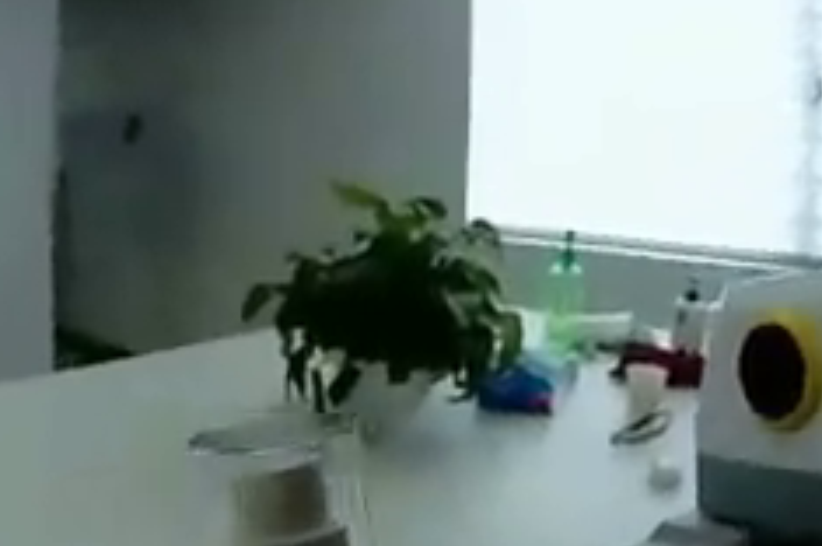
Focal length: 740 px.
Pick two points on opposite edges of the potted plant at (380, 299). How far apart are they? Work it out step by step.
True size ≈ 30.3 cm
Edges: (323, 252), (479, 382)
Size in the image = √((479 − 323)² + (382 − 252)²) = 203 px
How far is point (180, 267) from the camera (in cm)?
350.1
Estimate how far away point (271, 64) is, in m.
3.126
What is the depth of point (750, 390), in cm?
14.9
